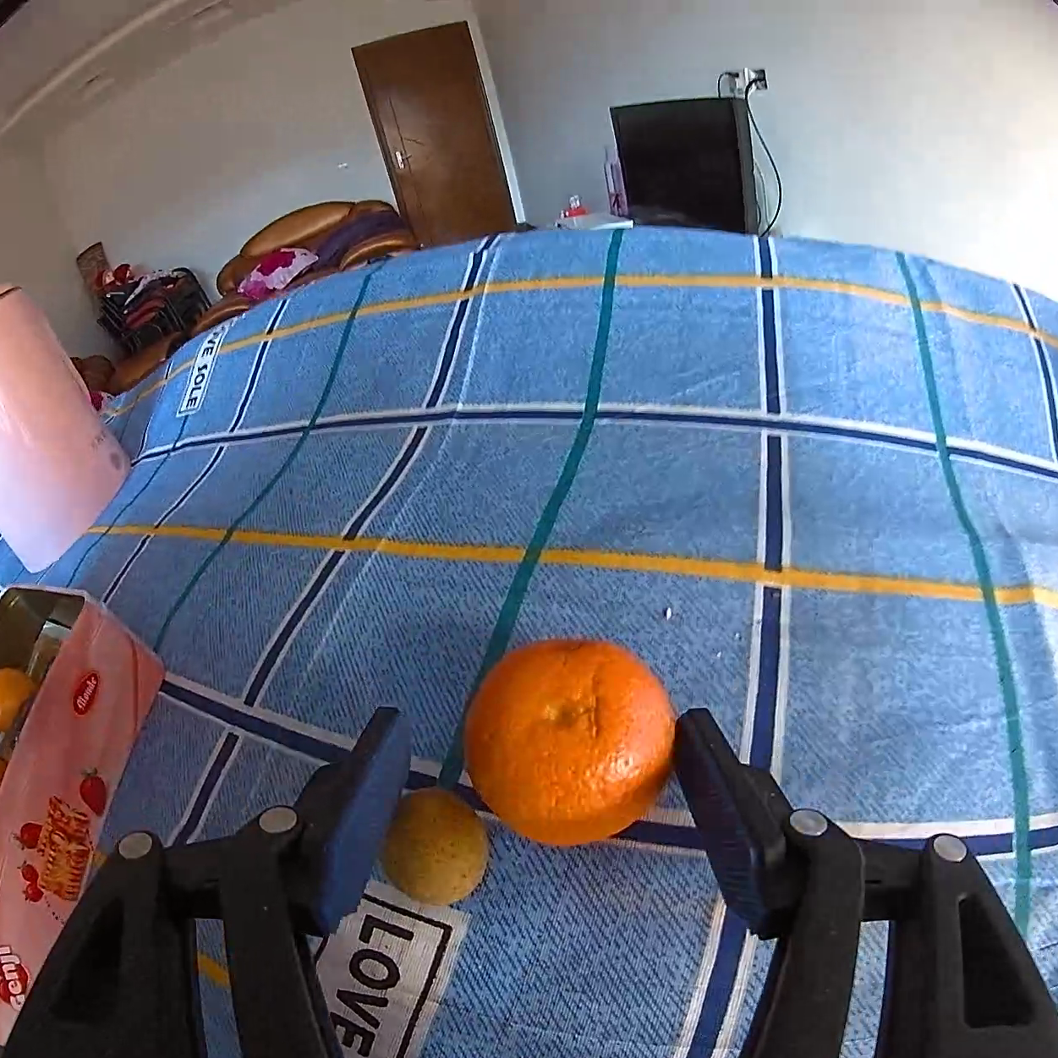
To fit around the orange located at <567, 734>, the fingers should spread 4 centimeters.
